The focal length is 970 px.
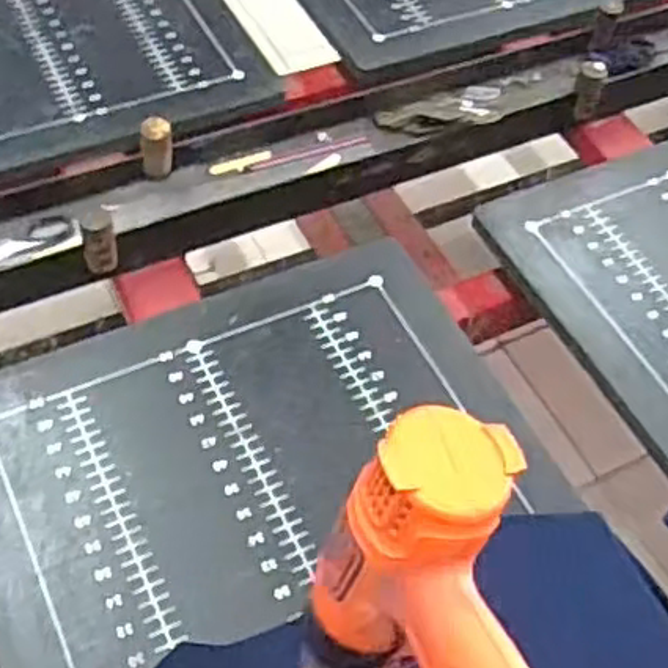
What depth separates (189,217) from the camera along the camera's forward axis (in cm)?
84.0

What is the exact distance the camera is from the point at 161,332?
2.463ft

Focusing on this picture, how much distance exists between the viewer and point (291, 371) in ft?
2.42

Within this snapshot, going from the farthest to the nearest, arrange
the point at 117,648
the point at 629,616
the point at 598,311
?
the point at 598,311, the point at 629,616, the point at 117,648

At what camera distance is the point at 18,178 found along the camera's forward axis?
830 mm

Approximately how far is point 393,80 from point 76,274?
380mm

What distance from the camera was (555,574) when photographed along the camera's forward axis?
69.2 centimetres

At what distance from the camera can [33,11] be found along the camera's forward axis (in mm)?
970

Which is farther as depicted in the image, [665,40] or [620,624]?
[665,40]

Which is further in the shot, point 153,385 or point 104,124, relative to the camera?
point 104,124

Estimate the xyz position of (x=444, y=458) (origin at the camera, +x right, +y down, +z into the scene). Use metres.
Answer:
(0.048, 0.054, 0.430)

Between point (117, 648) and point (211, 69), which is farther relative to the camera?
point (211, 69)

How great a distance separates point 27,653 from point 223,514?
150 mm

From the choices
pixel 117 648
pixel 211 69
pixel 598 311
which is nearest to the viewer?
pixel 117 648

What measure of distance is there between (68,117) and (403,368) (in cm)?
39.7

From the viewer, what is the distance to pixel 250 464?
68.9cm

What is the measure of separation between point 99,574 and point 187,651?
77 millimetres

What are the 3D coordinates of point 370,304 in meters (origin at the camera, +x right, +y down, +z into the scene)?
(0.029, -0.025, 0.784)

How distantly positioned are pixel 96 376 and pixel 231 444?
117 mm

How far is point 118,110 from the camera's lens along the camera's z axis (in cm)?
89.0

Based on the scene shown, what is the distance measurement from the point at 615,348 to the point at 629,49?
0.38 m

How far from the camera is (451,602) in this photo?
435 millimetres

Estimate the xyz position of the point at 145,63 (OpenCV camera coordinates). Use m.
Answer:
(-0.185, -0.265, 0.931)
